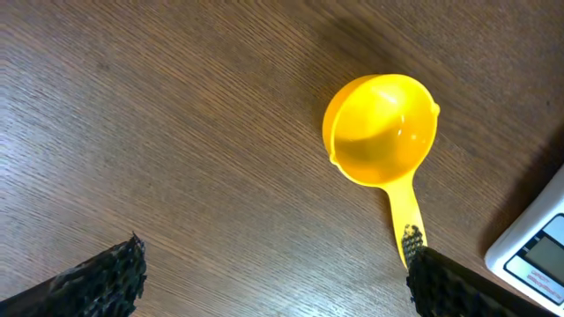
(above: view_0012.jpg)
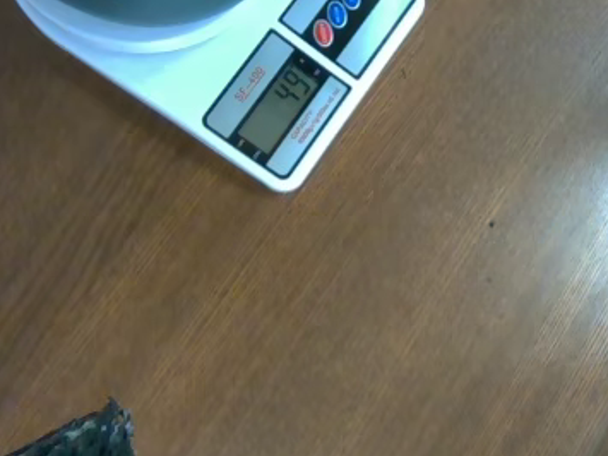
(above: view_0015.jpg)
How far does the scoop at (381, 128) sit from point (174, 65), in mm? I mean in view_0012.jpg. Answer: approximately 137 mm
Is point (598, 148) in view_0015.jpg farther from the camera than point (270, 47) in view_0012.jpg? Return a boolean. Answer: true
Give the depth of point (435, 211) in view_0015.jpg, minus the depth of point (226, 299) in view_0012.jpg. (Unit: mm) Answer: 124 mm
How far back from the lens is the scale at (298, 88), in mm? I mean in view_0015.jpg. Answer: approximately 324 mm
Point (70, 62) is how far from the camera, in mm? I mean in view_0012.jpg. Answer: approximately 165 mm
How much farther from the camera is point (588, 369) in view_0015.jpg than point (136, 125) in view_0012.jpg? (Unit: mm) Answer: 137 mm
